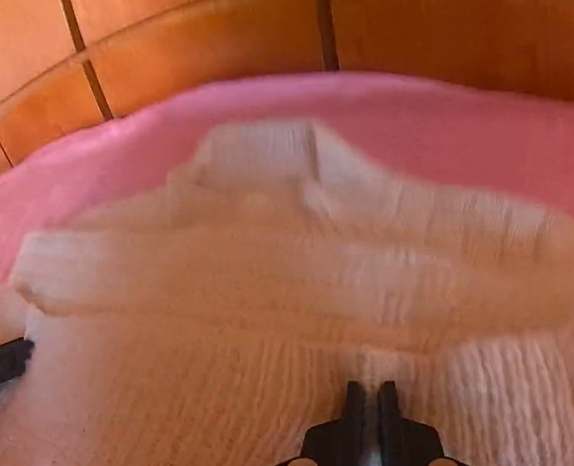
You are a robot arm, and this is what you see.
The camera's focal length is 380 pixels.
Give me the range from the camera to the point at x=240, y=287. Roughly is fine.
~19 centimeters.
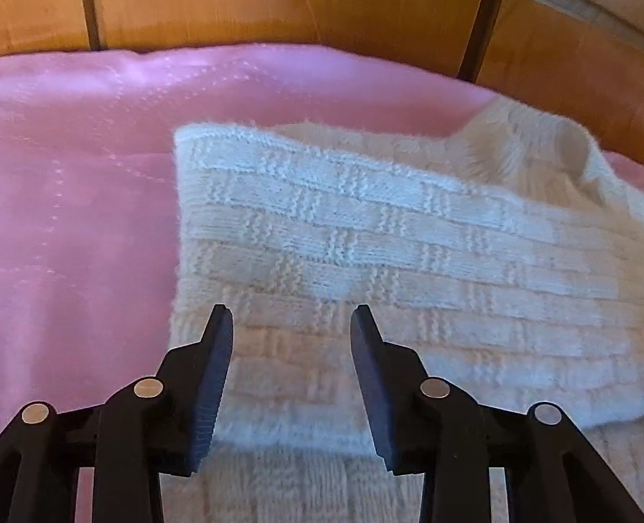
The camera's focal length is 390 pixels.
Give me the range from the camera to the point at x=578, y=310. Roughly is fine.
~15 centimeters.
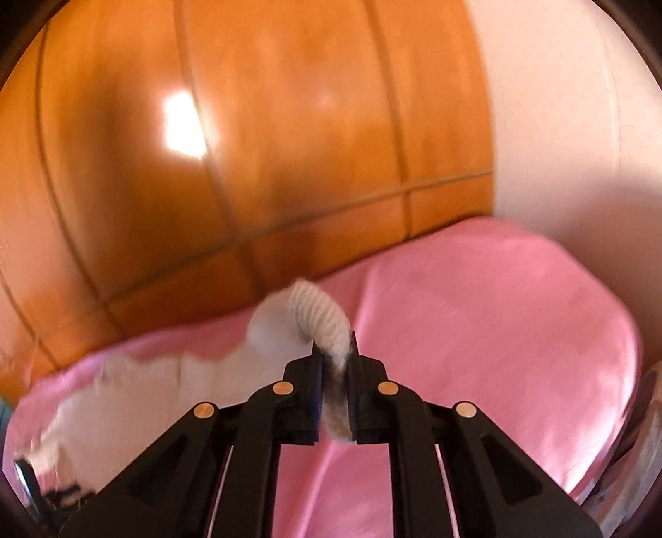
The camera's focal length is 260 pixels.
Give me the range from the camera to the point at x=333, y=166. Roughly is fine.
~50 centimeters.
